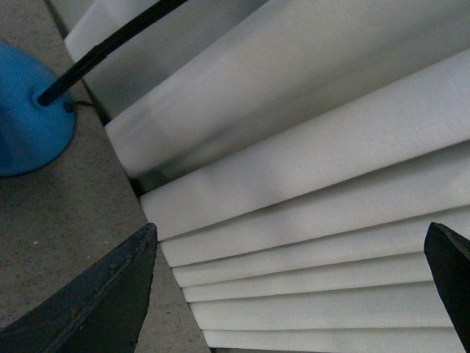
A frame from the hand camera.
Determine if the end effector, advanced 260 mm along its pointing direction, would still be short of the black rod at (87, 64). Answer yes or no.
no
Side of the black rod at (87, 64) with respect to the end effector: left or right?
left
